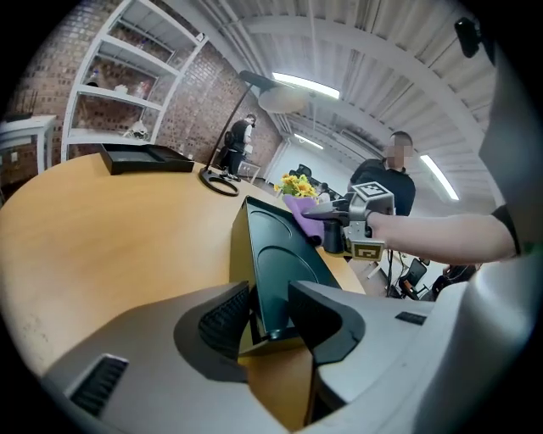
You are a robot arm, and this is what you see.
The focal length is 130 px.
- The spot at pixel <272, 155> or the tray at <280, 258>: which one is farther away from the camera?
= spot at pixel <272, 155>
- what is distance between the spot at pixel <342, 111> and the tray at <280, 258>
(in m) Number only.
= 3.45
- How distant is the spot at pixel <272, 155> from the spot at pixel <199, 180>? (in m) Number only.
= 5.52
- Determine the distance from the spot at pixel <286, 160> to the spot at pixel <358, 269>. (in m) Number only.
= 4.57
- I'm wondering how far the spot at pixel <329, 277> is from the spot at pixel <187, 151>. (in m) Number only.
= 2.96
- The spot at pixel <329, 277> or the spot at pixel <187, 151>: which one is farther away from the camera?
= spot at pixel <187, 151>
